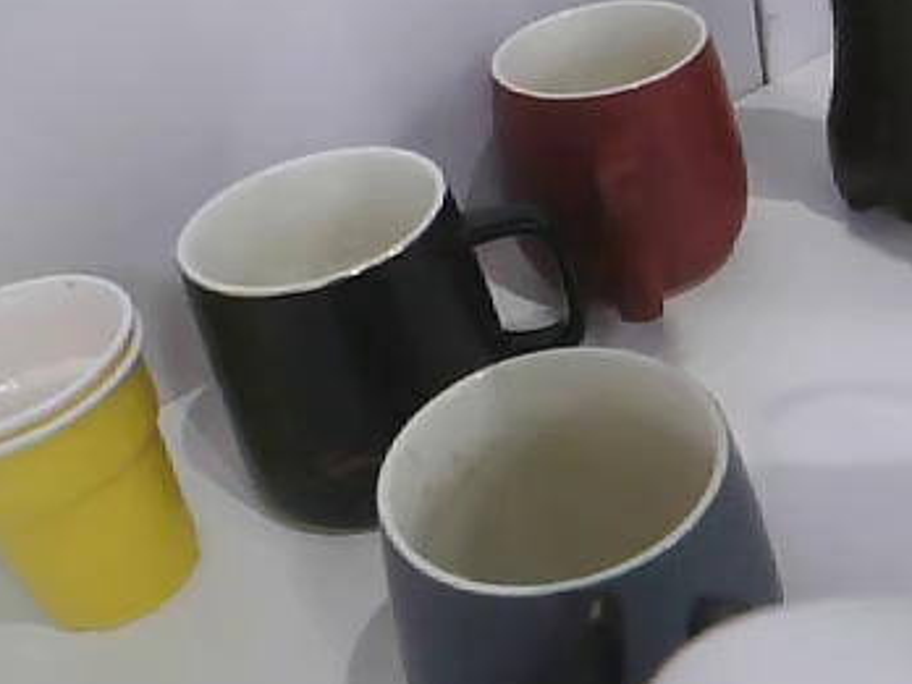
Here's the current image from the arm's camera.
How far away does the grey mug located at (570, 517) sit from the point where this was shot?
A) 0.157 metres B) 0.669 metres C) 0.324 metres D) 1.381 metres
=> C)
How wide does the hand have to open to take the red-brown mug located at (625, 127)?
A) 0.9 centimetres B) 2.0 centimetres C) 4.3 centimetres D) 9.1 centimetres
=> D)
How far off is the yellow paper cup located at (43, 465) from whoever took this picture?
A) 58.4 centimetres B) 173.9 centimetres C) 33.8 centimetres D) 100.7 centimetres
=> C)
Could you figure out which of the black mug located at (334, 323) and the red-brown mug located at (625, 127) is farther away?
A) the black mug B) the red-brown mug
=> B)
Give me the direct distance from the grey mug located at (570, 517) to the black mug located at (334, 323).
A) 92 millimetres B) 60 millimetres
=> A)
